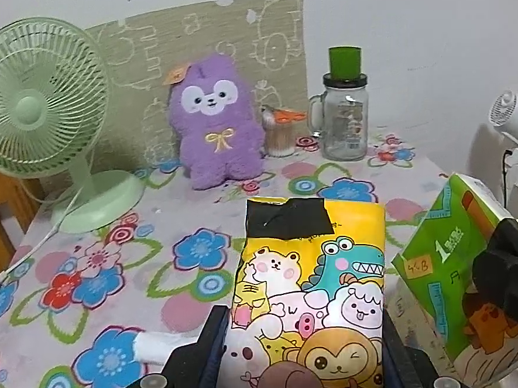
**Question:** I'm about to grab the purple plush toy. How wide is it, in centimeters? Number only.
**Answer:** 12.5

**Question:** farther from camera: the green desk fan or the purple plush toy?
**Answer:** purple plush toy

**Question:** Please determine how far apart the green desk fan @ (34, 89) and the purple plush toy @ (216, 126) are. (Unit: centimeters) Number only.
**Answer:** 27.7

